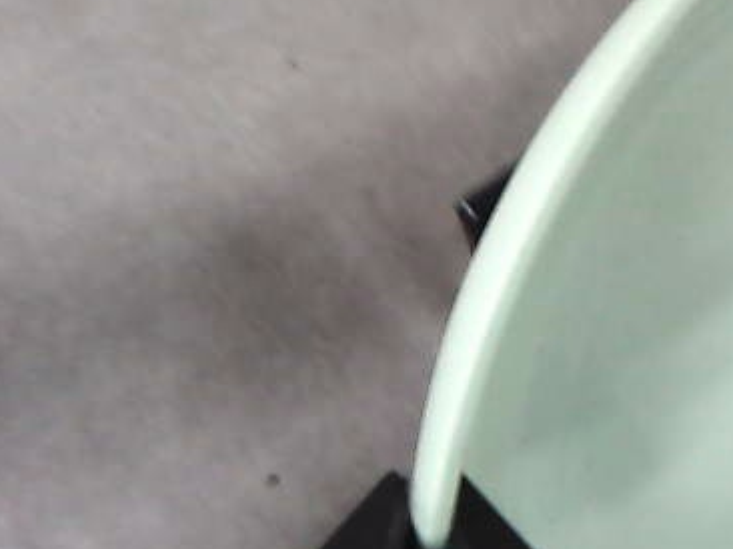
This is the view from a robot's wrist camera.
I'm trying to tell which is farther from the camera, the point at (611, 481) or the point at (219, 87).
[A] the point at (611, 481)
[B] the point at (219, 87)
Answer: B
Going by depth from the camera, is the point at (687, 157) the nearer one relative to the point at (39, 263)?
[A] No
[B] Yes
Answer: B
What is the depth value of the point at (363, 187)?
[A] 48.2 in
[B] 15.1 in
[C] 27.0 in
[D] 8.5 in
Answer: B
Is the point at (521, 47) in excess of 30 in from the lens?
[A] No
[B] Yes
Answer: A
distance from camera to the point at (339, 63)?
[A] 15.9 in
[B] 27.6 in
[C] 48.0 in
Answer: A
